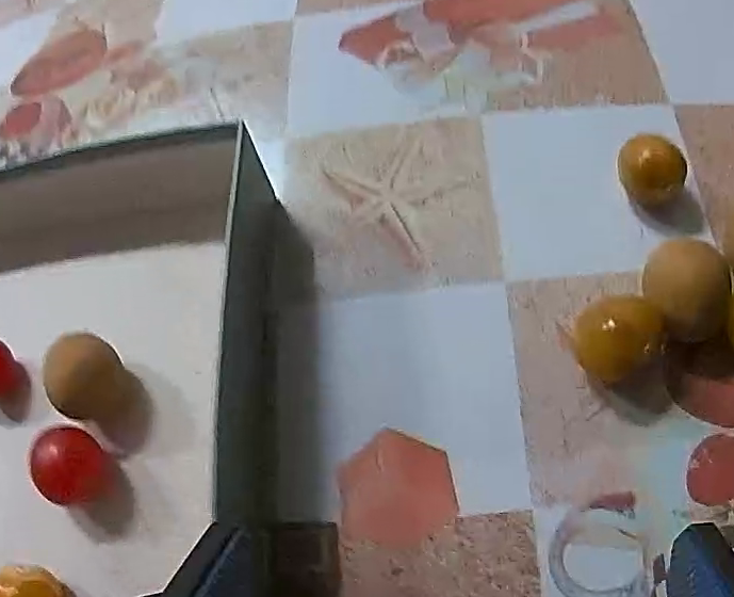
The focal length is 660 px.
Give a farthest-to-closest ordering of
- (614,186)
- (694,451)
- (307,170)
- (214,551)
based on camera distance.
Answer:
(307,170) > (614,186) > (694,451) > (214,551)

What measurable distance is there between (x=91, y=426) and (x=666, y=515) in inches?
6.47

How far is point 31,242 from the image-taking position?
21.9 cm

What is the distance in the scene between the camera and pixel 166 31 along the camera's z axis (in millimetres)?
262

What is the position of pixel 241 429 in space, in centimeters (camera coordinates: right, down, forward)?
(-3.1, 3.2, 15.8)

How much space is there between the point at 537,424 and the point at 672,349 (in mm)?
44

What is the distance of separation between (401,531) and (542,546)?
0.036 metres

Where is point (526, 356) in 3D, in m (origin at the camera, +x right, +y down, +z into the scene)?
(0.043, 0.016, 0.173)

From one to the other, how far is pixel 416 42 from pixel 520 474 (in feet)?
0.522

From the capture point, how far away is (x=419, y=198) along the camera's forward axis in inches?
7.90

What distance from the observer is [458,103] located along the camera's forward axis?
0.215 m

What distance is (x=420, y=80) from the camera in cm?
22.2

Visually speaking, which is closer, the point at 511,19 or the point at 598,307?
the point at 598,307

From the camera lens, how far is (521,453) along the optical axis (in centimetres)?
16.2

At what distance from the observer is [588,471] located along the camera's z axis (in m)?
0.157

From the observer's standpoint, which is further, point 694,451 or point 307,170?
point 307,170

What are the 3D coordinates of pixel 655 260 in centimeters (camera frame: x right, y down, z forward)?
(7.4, -1.1, 15.9)

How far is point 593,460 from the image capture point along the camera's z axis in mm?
158

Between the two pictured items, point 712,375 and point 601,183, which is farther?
point 601,183

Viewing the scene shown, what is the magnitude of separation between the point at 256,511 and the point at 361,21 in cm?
18.2

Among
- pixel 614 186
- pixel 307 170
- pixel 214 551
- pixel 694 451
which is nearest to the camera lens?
pixel 214 551

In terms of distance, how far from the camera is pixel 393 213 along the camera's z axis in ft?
0.655

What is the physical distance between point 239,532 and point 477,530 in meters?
0.070
